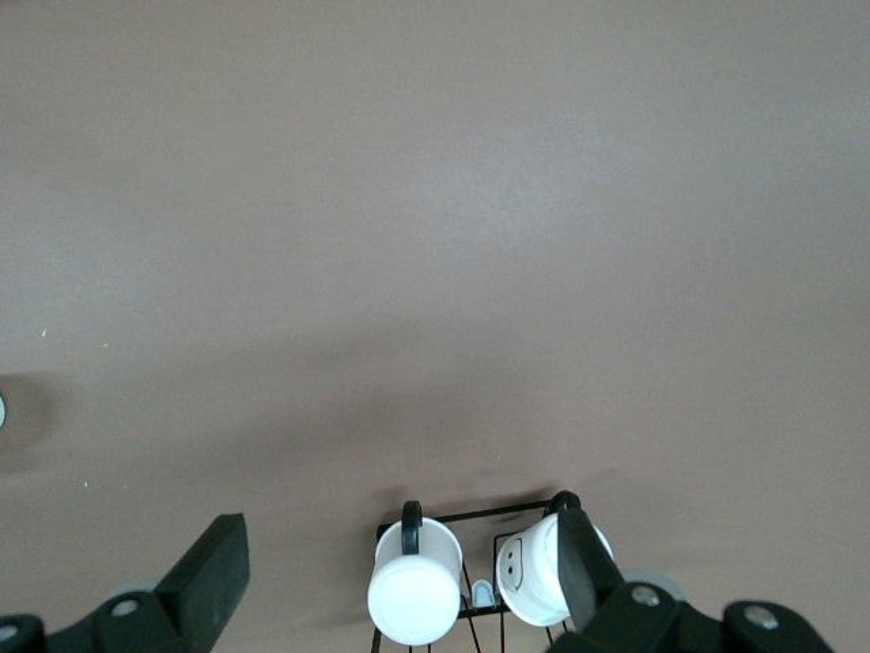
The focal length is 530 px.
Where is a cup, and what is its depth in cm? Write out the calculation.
Position in the image: (415, 597)
Endpoints: (373, 572), (459, 575)
Size in the image = sqrt((459 - 373)**2 + (575 - 572)**2) = 86 px
Actual size ~ 8.1 cm
Depth = focal length * actual size / size in the image = 530 * 8.1 / 86 = 49.9 cm
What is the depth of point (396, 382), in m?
0.610
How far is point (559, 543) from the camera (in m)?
0.148
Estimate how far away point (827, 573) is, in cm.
64.4
